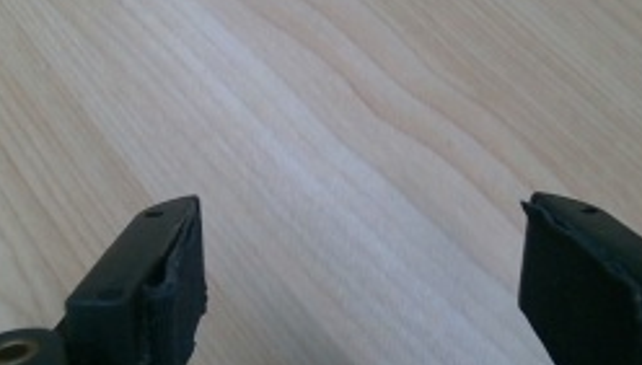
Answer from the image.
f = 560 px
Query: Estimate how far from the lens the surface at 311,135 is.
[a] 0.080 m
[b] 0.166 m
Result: [b]
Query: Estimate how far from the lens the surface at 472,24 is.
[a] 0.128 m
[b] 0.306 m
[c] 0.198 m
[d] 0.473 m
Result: [c]
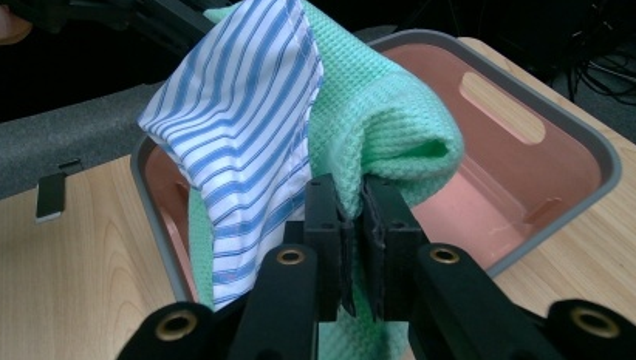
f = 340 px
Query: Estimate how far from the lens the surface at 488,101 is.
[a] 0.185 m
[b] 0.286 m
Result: [b]
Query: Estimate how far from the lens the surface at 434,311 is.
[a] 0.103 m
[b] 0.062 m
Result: [b]
